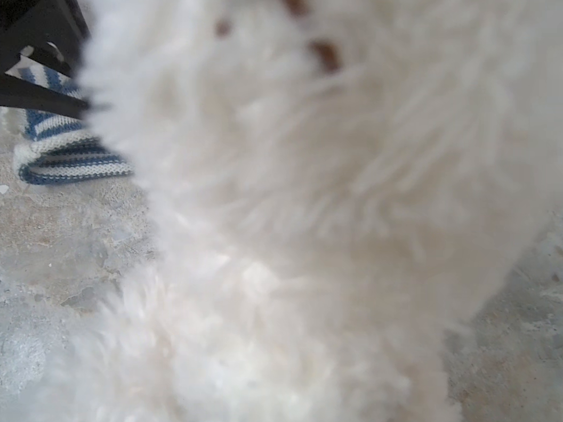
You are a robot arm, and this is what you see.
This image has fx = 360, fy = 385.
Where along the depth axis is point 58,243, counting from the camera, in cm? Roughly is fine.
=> 22 centimeters
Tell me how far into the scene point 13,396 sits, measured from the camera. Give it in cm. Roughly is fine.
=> 19 centimeters
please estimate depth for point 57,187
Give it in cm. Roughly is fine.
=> 24 centimeters
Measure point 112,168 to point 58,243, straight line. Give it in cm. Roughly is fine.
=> 6 centimeters
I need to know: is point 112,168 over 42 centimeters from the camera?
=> no
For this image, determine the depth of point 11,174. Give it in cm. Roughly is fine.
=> 25 centimeters
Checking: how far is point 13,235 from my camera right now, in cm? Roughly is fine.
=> 23 centimeters
